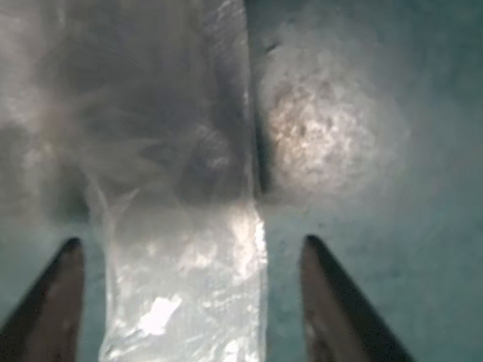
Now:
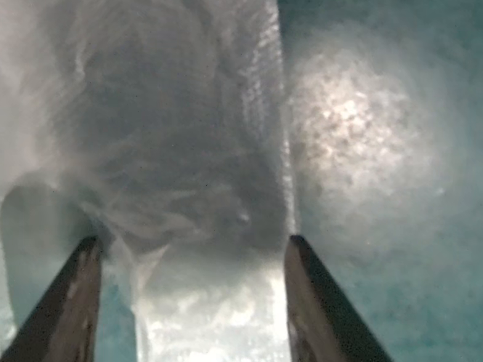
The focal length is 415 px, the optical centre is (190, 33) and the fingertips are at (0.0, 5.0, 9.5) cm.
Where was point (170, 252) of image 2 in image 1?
[140, 196]
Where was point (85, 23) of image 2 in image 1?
out of view
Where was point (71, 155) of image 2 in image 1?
[50, 101]
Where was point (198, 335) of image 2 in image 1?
[164, 277]
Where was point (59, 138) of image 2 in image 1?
[40, 84]
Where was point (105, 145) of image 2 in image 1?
[83, 93]
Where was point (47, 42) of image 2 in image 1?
out of view
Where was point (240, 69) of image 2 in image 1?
[206, 26]
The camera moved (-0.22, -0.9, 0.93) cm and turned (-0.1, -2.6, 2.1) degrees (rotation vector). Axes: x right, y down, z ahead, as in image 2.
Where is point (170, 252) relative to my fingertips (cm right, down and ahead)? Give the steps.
Match in image 1: (140, 196)
Lens distortion: small
Corrected for the turn = (140, 196) rotated by (0.1, 2.6, -2.1) degrees = (165, 196)
Disparity in y = 196 - 252 = -56 px
Pixels from centre = 196 - 33 = 163 px
Depth = (focal length × move down - pixels from centre × move ahead) / disparity = (415 × (-0.9) - 163 × 0.93) / (-56) = (-373.5 - 151.59) / (-56) = -525.09 / (-56) = 9.4 cm
Right of the camera ≈ -0.5 cm
Down from the camera ≈ 4.7 cm
Offset = (right, down, depth) - fingertips = (-0.5, 4.7, 9.4) - (0.0, 5.0, 9.5) = (-0.5, -0.3, -0.1) cm
Between the fingers? yes
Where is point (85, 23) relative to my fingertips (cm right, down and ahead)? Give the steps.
Match in image 1: out of view, so can't triangulate
Depth by eye ≈ 8.3 cm
Right of the camera = (x - centre x) × depth / focal length = (85 - 190) × 8.3 / 415 = -2.1 cm
Down from the camera = (y - centre y) × depth / focal length = (23 - 33) × 8.3 / 415 = -0.2 cm
Offset = (right, down, depth) - fingertips = (-2.1, -0.2, 8.3) - (0.0, 5.0, 9.5) = (-2.1, -5.2, -1.2) cm
Between the fingers? no
